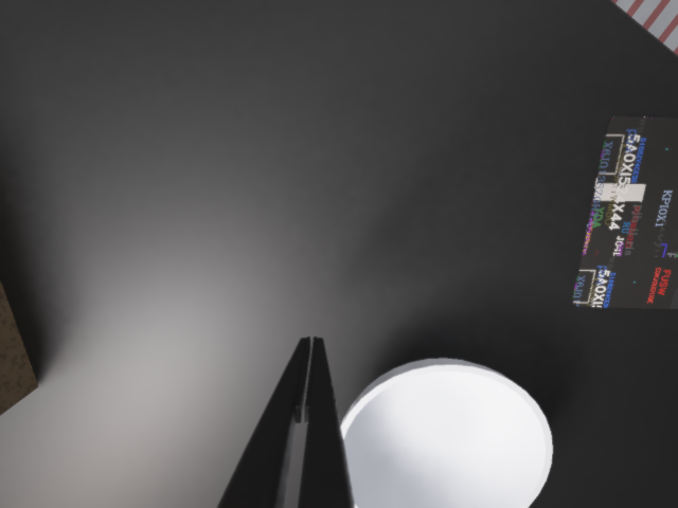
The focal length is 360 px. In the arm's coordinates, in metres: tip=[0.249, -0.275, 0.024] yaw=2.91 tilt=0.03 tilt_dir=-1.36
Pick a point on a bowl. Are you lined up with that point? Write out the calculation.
Bowl: pixel (446, 439)
Where the gripper would land: (317, 308)
Offset right in the picture: about 0.067 m
Offset up in the picture: about -0.071 m
Picture right, in the arm's axes = (cos(yaw), sin(yaw)) = (cos(2.91), sin(2.91)) = (-0.973, 0.230)
Picture up, in the arm's axes = (-sin(yaw), cos(yaw)) = (-0.230, -0.973)
Move = offset right * picture right + offset up * picture up = 0.067 * (-0.973, 0.230) + (-0.071) * (-0.230, -0.973) = (-0.049, 0.084) m
New position = tip + move = (0.249, -0.275) + (-0.049, 0.084) = (0.200, -0.191) m
Length of the move = sqrt((-0.049)^2 + 0.084^2) = 0.097 m
Lined up (within 0.02 m)? 0.097 >= 0.02, so no
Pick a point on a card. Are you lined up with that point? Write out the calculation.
Card: pixel (632, 219)
Where the gripper would land: (317, 308)
Offset right in the picture: about 0.142 m
Offset up in the picture: about 0.045 m
Picture right, in the arm's axes = (cos(yaw), sin(yaw)) = (cos(2.91), sin(2.91)) = (-0.973, 0.230)
Picture up, in the arm's axes = (-sin(yaw), cos(yaw)) = (-0.230, -0.973)
Move = offset right * picture right + offset up * picture up = 0.142 * (-0.973, 0.230) + 0.045 * (-0.230, -0.973) = (-0.149, -0.011) m
New position = tip + move = (0.249, -0.275) + (-0.149, -0.011) = (0.100, -0.286) m
Length of the move = sqrt((-0.149)^2 + (-0.011)^2) = 0.149 m
Lined up (within 0.02 m)? 0.149 >= 0.02, so no
